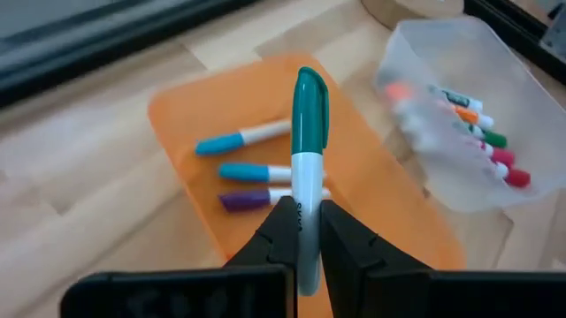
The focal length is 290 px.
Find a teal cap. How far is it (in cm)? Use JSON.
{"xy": [309, 127], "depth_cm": 10.5}
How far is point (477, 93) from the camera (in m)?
0.311
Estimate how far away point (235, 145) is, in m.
0.218
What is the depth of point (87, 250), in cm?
17.3
